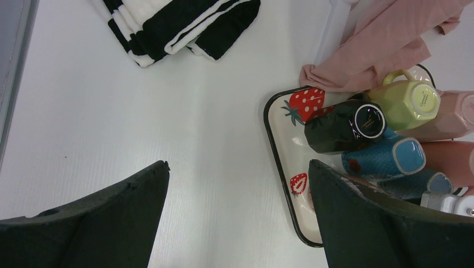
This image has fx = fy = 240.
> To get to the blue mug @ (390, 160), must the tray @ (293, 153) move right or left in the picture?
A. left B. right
B. right
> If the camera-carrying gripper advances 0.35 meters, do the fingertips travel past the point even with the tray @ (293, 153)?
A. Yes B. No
A. Yes
